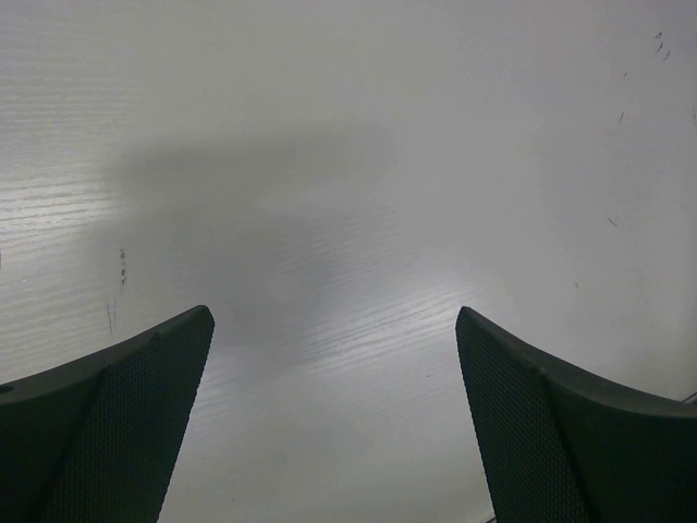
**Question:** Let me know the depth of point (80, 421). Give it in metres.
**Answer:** That's 0.077 metres.

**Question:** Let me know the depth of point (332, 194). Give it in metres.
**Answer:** That's 0.275 metres.

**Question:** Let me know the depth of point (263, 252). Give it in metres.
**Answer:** That's 0.260 metres.

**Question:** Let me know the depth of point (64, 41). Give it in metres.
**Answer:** That's 0.203 metres.

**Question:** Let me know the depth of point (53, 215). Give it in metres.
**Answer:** That's 0.211 metres.

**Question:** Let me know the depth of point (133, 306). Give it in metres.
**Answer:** That's 0.233 metres.

